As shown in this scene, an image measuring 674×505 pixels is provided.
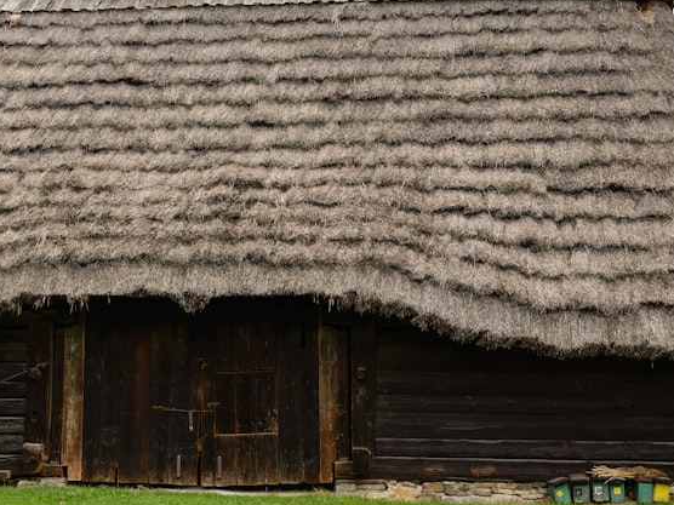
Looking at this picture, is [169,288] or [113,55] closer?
[169,288]

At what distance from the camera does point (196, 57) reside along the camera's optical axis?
50.8 ft

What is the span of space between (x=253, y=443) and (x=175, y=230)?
2493 millimetres

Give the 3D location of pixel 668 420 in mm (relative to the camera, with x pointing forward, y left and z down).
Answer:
(13271, -3494, 1778)

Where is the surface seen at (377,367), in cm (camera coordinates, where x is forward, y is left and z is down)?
(1346, -44, 126)

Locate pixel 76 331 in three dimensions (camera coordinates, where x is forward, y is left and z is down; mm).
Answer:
(13666, 2931, 891)

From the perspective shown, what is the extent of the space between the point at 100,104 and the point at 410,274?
472cm

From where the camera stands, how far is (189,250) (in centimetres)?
1289

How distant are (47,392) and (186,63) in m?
4.59

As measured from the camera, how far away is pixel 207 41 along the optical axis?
1568cm

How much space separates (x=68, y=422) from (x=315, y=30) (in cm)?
592

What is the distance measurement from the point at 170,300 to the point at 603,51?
6034 millimetres

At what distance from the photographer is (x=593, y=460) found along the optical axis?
13249 millimetres

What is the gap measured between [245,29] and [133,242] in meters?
4.05

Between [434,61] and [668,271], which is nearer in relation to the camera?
[668,271]

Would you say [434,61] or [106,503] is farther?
[434,61]

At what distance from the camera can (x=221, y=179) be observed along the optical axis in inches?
539

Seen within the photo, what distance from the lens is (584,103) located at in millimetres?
14347

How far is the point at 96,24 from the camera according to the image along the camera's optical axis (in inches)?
636

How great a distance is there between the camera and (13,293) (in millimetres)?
12644

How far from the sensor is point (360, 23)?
51.9ft
